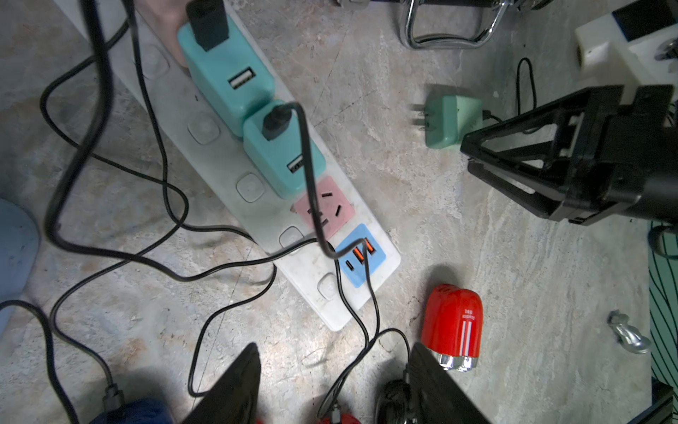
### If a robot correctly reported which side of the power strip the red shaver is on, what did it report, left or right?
Right

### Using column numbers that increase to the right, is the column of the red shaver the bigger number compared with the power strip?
Yes

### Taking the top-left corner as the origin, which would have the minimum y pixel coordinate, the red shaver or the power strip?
The power strip

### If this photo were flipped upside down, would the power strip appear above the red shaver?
No

